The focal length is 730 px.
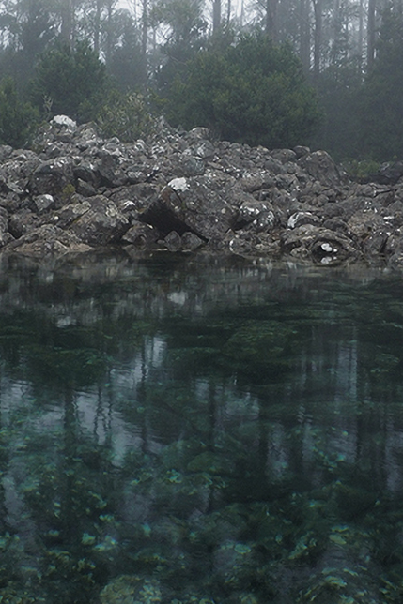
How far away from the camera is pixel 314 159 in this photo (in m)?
18.8

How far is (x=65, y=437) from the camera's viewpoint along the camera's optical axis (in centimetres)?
422

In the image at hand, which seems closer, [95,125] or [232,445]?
[232,445]

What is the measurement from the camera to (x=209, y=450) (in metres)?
4.10

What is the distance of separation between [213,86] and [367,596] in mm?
19090

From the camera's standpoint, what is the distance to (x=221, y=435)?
4.33m

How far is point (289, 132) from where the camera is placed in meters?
20.1

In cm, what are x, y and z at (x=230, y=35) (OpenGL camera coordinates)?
(91, 870, -2417)

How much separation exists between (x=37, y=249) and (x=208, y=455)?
9.74 meters

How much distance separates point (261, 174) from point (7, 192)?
5679mm

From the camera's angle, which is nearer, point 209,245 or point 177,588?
point 177,588

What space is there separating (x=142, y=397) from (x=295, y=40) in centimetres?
3217

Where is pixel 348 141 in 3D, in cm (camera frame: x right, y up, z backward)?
(443, 488, -2277)

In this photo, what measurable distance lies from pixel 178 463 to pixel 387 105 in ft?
68.6

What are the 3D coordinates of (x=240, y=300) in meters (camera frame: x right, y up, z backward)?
(0.43, 0.01, -8.56)

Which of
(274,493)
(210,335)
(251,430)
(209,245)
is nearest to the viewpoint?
(274,493)

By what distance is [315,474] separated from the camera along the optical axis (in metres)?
3.80

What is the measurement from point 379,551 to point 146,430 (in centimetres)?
172

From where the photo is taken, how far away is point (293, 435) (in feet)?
14.3

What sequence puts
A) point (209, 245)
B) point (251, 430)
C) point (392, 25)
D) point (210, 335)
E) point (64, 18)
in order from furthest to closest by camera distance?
point (64, 18) > point (392, 25) > point (209, 245) > point (210, 335) > point (251, 430)

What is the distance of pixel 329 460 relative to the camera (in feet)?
13.1

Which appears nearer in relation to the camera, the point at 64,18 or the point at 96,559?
the point at 96,559

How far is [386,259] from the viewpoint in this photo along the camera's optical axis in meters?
12.5
